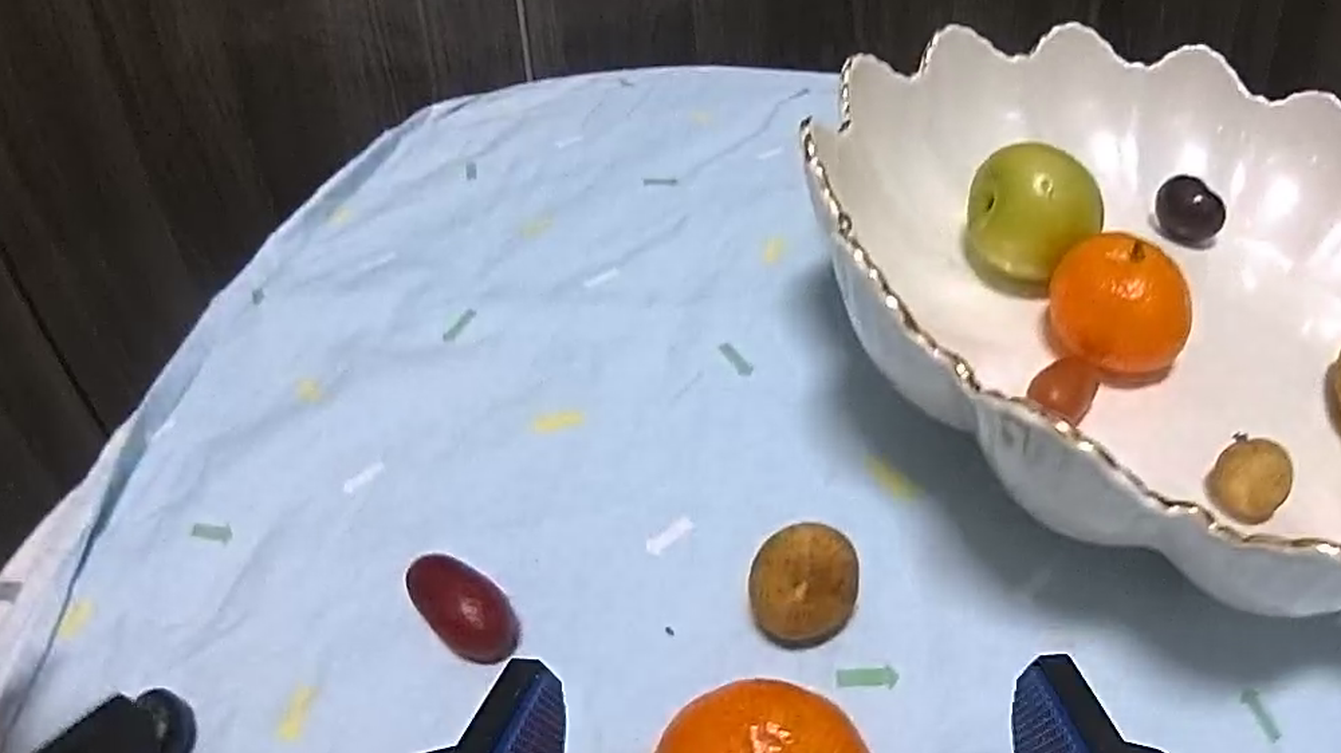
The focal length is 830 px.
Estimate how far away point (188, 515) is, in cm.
20.8
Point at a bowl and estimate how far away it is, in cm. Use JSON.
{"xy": [1337, 239], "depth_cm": 28.7}
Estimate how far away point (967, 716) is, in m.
0.182
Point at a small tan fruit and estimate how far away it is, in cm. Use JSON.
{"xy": [801, 583], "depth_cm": 18.4}
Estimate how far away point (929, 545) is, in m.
0.216
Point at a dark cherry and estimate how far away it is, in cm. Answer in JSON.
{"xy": [1188, 208], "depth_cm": 29.5}
